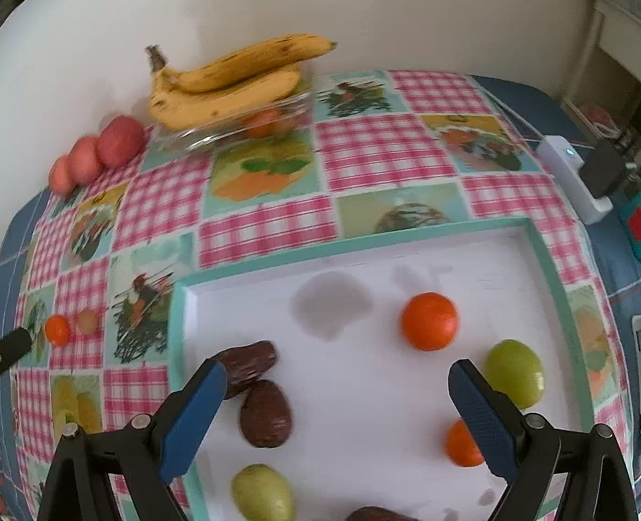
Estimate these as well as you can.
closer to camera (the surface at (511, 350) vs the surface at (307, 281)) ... surface at (511, 350)
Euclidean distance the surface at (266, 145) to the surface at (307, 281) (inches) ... 6.6
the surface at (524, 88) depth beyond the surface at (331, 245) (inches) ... 5.6
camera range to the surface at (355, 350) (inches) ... 7.2
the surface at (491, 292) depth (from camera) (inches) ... 7.4
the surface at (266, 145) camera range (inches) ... 11.3
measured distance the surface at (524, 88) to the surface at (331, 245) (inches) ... 19.1
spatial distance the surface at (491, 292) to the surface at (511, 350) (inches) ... 2.3
